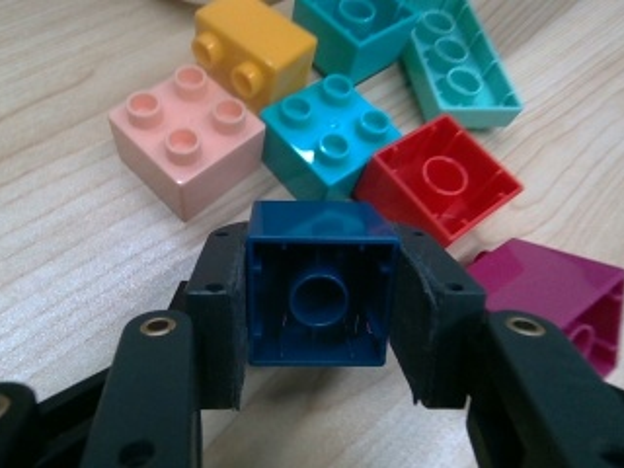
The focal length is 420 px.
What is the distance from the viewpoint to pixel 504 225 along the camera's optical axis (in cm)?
14.6

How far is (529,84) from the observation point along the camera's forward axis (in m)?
0.183

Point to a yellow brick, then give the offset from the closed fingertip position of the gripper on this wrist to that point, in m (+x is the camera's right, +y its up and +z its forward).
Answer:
(252, 49), offset (-0.016, 0.059, 0.002)

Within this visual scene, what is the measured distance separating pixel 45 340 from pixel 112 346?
1.6 centimetres

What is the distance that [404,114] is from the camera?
0.160m

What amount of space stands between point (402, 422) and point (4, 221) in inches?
4.72

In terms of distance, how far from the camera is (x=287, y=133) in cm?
12.1

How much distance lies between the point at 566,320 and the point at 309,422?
0.204 ft

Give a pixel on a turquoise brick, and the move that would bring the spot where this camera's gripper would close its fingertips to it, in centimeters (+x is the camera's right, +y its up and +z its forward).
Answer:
(330, 133), offset (0.6, 3.5, 0.4)

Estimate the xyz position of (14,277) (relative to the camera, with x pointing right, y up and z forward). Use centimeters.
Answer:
(-7.8, -1.2, 10.4)

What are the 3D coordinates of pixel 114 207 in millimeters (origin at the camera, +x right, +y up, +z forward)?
(-58, 8, 119)

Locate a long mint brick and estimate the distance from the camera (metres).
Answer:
[461, 63], 0.162 metres

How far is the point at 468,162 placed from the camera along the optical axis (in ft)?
0.426

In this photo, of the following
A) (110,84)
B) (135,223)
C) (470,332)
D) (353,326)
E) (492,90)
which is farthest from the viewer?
(492,90)

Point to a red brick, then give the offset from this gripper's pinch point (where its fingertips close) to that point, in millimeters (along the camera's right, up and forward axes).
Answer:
(439,178), offset (38, 24, 13)

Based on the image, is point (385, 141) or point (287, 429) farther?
point (385, 141)

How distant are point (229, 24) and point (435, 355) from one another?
102 millimetres

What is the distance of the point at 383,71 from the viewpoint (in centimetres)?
16.8

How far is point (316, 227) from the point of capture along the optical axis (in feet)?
0.286

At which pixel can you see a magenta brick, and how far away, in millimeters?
[556, 293], 104 millimeters

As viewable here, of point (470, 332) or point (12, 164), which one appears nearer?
point (470, 332)

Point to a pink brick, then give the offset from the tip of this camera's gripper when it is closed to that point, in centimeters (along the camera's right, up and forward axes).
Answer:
[184, 137], offset (-3.3, 3.3, -0.4)

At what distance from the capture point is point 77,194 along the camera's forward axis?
11.8 cm
